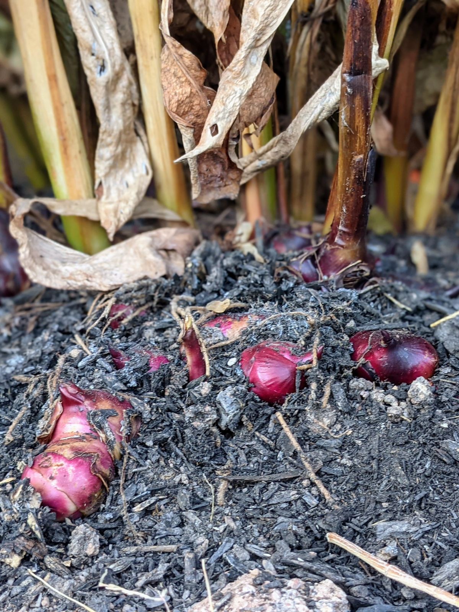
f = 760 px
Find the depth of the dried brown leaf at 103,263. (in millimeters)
549 mm.
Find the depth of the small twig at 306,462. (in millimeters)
423 mm.
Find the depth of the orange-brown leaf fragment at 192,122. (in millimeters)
486 mm.
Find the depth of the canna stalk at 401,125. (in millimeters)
632 mm.
